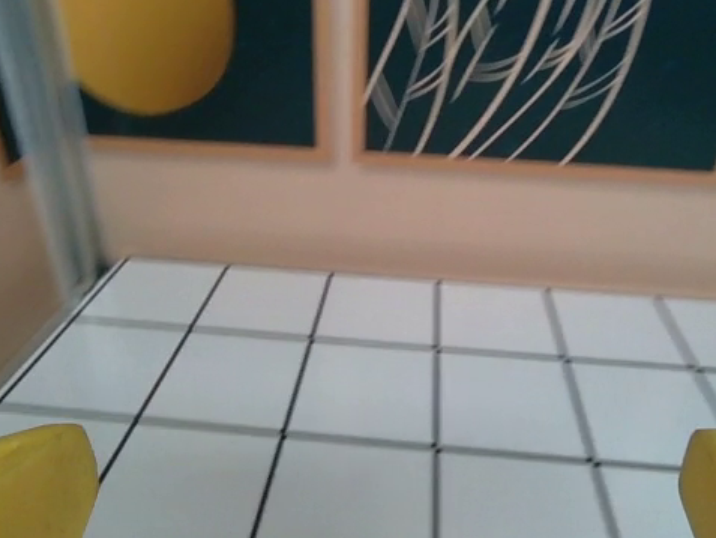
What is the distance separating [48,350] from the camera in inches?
18.27

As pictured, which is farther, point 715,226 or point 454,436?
point 715,226

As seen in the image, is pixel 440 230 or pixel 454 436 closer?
pixel 454 436

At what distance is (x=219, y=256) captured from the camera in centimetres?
59.4

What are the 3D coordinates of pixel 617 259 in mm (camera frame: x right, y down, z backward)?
(244, -9, -548)

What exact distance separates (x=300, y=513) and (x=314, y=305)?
0.204 m

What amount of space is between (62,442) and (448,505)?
29.8cm

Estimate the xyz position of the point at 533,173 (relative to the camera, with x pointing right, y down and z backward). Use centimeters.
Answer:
(15.6, -8.5, -51.7)

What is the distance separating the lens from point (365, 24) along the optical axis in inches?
18.51

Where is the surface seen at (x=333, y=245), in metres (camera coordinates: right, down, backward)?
(-0.023, -0.023, -0.575)

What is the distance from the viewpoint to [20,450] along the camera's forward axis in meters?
0.084

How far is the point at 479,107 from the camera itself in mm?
494

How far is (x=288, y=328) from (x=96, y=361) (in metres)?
0.146

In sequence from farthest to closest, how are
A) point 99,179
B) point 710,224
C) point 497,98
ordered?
point 99,179, point 710,224, point 497,98

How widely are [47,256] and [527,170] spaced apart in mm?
447

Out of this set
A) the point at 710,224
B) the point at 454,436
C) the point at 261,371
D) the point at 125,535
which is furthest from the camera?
the point at 710,224

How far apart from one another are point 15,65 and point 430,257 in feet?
1.282

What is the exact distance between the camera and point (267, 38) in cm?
48.5

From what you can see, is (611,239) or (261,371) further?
(611,239)

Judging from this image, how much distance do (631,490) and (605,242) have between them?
253mm

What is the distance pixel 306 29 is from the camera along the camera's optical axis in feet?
1.567

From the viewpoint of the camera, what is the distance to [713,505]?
0.086 m

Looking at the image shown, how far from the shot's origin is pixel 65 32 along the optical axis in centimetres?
50.1
